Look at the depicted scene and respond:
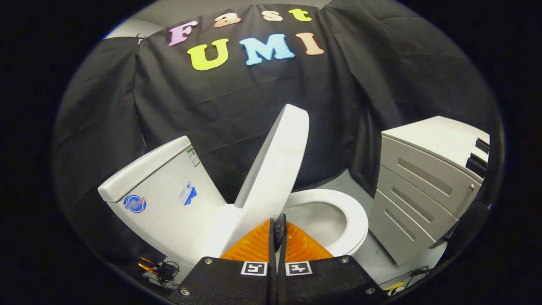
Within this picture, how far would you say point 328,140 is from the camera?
1.132 m

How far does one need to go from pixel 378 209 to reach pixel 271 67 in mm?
1163

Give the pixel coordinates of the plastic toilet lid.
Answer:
(275, 165)

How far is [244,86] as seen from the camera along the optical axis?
3.131ft

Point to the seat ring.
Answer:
(351, 216)

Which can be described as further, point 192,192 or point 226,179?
point 226,179

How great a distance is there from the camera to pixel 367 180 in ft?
3.519

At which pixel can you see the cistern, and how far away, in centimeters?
[157,188], 25.8 centimeters

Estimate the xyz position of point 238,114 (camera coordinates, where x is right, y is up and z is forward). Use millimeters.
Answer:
(-220, 290, 986)

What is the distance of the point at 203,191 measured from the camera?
40.7 centimetres

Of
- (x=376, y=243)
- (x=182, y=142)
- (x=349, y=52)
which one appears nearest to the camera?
(x=182, y=142)

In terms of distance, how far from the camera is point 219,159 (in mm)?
1032

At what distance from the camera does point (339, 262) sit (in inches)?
2.31

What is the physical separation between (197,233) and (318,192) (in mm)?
387

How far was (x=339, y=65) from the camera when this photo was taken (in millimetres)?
969

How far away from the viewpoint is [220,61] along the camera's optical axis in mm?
894

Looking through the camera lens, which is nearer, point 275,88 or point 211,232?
point 211,232

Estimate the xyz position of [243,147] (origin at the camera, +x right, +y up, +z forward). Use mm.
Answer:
(-191, 43, 1037)

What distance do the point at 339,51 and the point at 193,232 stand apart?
155.6 cm

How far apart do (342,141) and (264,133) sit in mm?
638
